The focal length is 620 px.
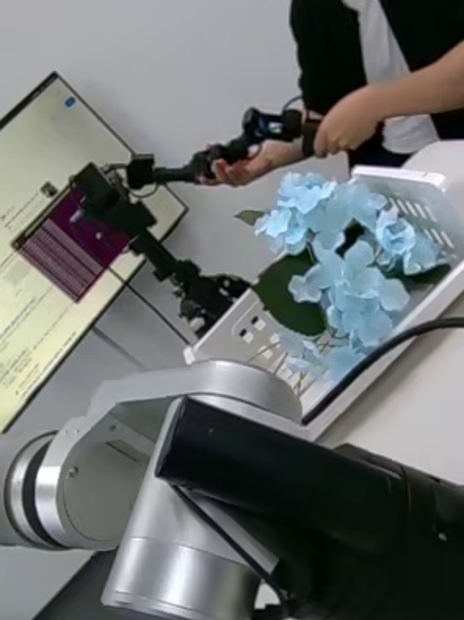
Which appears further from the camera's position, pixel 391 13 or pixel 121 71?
pixel 121 71

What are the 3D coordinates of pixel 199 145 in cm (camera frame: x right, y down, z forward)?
(-12.0, -62.2, 245.1)

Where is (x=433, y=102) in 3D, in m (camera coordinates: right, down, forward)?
(0.349, -0.355, 1.093)

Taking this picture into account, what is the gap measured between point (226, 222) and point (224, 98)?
0.457 m

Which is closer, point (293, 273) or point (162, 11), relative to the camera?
point (293, 273)

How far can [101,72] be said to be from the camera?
2303 millimetres

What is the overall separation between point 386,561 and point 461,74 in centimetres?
100.1

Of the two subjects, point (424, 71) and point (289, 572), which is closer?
point (289, 572)

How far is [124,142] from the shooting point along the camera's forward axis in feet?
7.794

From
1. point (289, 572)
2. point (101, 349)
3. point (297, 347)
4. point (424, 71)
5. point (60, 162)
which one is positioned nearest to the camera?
point (289, 572)

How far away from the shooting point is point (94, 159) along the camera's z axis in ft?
7.334

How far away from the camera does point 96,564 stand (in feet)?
8.799

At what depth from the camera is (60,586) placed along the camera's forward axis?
2743 mm

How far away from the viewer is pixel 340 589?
24.8 cm

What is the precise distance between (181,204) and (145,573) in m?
2.228

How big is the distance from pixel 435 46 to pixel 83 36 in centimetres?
151.3

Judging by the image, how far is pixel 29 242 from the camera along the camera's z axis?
207.2cm

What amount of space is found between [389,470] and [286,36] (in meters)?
2.408

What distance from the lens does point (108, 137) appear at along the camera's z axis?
2.282 meters

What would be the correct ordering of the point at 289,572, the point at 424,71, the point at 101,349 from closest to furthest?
the point at 289,572, the point at 424,71, the point at 101,349

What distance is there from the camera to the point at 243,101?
8.025 ft

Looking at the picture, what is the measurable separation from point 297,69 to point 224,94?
298 mm

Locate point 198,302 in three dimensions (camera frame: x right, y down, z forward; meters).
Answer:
(-0.063, -0.012, 1.185)
